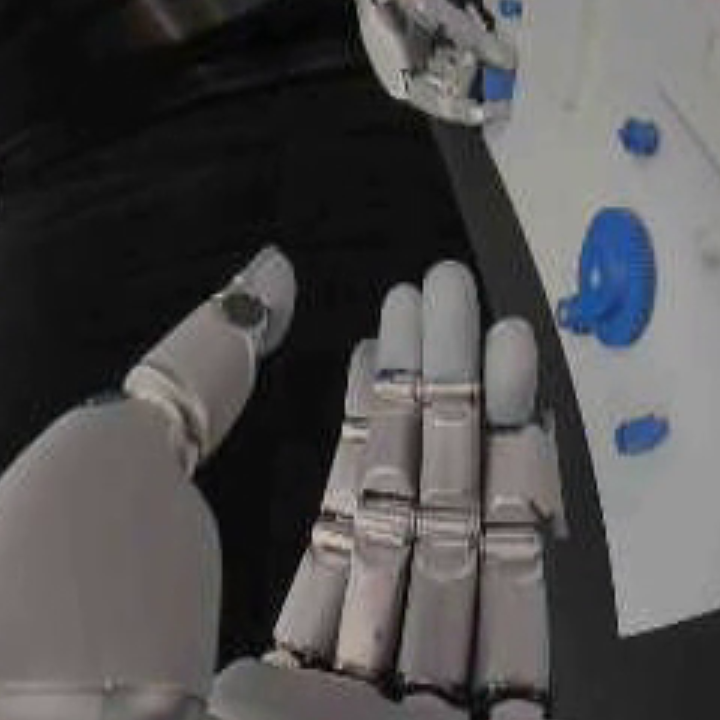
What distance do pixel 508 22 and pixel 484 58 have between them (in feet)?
0.103

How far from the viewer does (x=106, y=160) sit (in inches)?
48.79

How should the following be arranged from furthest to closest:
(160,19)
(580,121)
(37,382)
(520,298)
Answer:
(160,19), (37,382), (520,298), (580,121)

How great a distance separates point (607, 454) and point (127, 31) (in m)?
1.590

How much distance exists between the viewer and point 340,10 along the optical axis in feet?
3.961

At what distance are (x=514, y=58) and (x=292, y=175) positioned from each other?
833 millimetres

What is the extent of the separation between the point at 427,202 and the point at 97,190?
41.58 inches

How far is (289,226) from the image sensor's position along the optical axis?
0.968 meters

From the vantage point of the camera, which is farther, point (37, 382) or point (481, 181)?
point (37, 382)

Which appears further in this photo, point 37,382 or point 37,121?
point 37,121

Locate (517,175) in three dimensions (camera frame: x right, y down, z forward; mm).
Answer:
(145, -133, 356)

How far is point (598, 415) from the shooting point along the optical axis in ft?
0.808

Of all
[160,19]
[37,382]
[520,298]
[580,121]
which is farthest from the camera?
[160,19]

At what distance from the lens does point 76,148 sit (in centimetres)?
131.5

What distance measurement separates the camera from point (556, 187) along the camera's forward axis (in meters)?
0.287

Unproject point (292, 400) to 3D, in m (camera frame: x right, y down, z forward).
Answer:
(-0.123, 0.059, 0.743)

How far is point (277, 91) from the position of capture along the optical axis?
128.7cm

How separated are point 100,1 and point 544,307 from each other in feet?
4.982

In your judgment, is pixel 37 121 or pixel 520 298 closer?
pixel 520 298

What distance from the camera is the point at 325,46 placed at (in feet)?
4.189

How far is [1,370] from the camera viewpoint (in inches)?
33.55

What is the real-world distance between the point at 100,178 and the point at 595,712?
1.592m

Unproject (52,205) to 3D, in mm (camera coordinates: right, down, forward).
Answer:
(-1075, -499, 1173)
